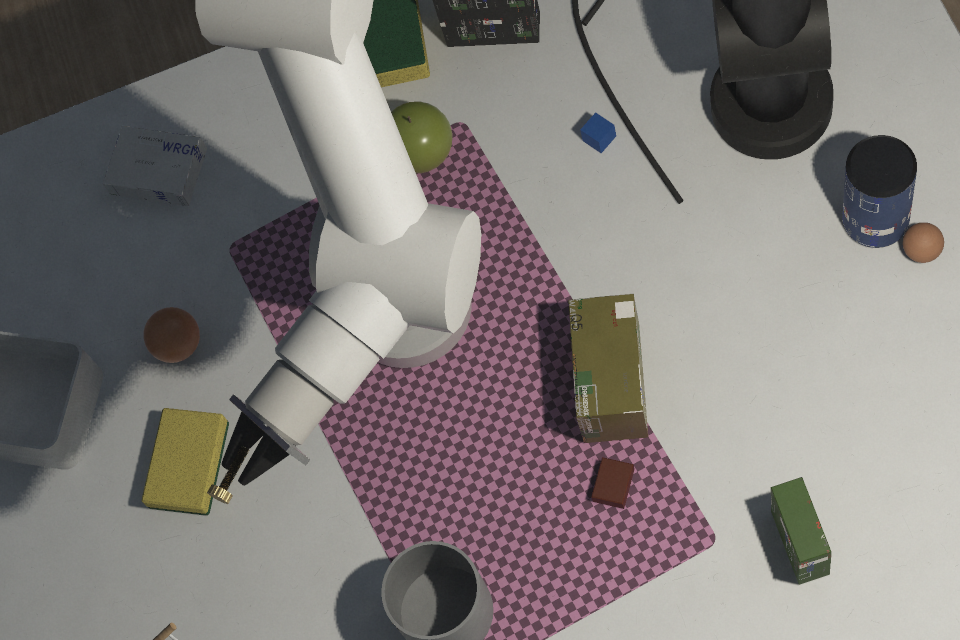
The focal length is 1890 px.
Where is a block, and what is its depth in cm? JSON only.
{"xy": [613, 483], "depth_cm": 180.6}
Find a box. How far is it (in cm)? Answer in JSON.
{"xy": [800, 530], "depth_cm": 169.8}
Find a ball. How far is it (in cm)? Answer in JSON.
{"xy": [923, 242], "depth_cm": 183.0}
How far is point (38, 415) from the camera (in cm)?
193.9
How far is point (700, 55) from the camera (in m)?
1.988
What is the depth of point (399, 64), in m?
1.997
